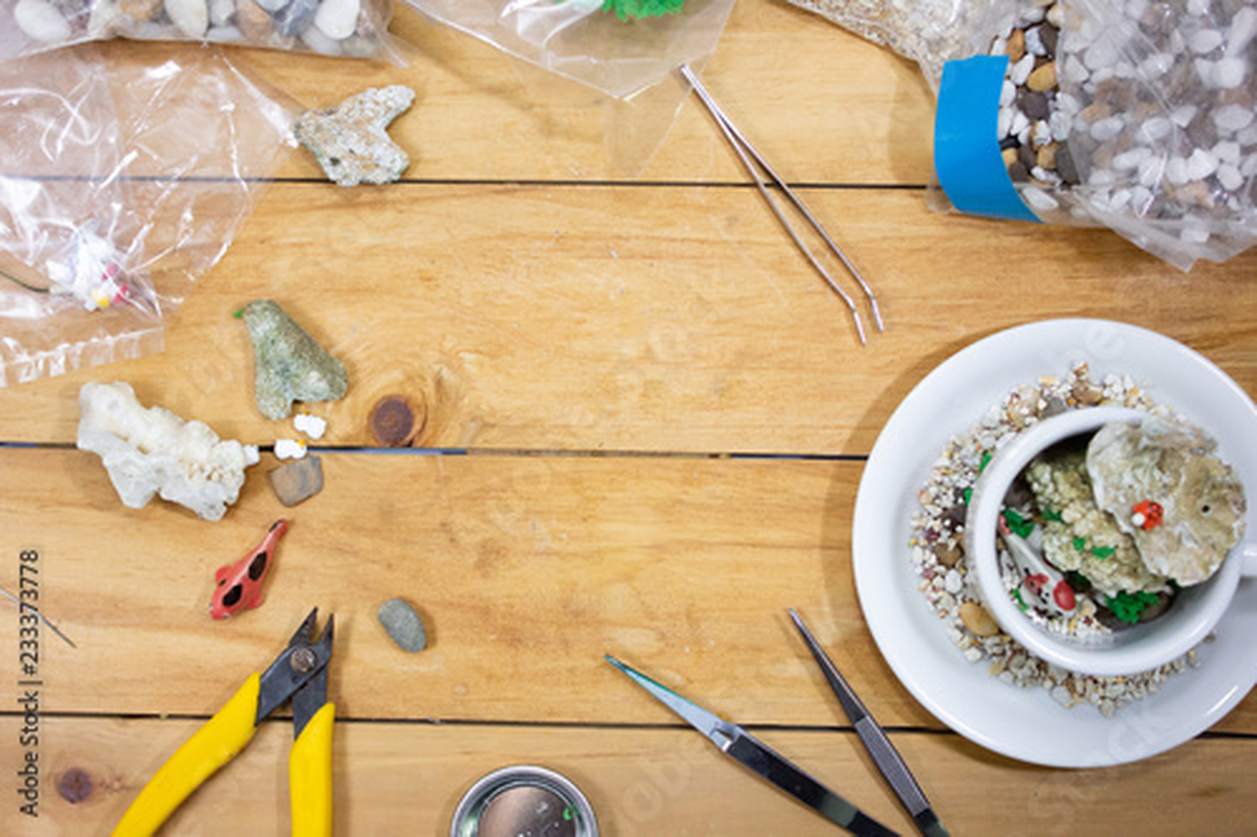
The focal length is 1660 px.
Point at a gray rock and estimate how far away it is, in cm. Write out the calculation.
Position in the image: (290, 363)
Endpoints: (250, 302), (315, 400)
Apparent size = sqrt((315 - 250)**2 + (400 - 302)**2) = 118 px
Real size ~ 4.1 cm
Depth = focal length * real size / apparent size = 1660 * 4.1 / 118 = 57.7 cm
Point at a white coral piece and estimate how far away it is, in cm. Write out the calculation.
Position in the image: (159, 453)
Endpoints: (79, 403), (237, 493)
Apparent size = sqrt((237 - 79)**2 + (493 - 403)**2) = 182 px
Real size ~ 6.3 cm
Depth = focal length * real size / apparent size = 1660 * 6.3 / 182 = 57.5 cm
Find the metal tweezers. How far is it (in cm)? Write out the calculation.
Position in the image: (793, 199)
Endpoints: (682, 66), (881, 330)
Apparent size = sqrt((881 - 682)**2 + (330 - 66)**2) = 331 px
Real size ~ 11.9 cm
Depth = focal length * real size / apparent size = 1660 * 11.9 / 331 = 59.7 cm
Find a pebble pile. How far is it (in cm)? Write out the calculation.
Position in the image: (951, 549)
Endpoints: (1004, 398), (1021, 687)
Apparent size = sqrt((1021 - 1004)**2 + (687 - 398)**2) = 289 px
Real size ~ 9.9 cm
Depth = focal length * real size / apparent size = 1660 * 9.9 / 289 = 56.9 cm
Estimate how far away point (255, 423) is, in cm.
59.6
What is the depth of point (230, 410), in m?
0.597
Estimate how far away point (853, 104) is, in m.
0.598
